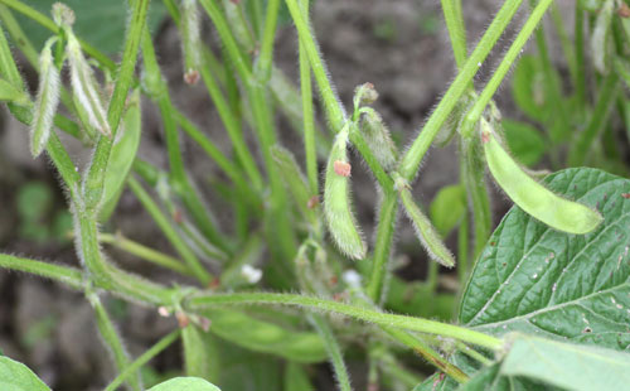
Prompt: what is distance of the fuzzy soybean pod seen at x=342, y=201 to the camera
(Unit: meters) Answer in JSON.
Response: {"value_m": 0.32}

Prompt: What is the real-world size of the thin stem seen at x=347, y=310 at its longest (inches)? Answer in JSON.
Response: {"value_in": 4}

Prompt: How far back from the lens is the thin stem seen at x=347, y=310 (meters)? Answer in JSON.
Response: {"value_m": 0.32}

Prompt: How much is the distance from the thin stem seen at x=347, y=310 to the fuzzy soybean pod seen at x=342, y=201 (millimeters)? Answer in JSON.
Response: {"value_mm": 34}

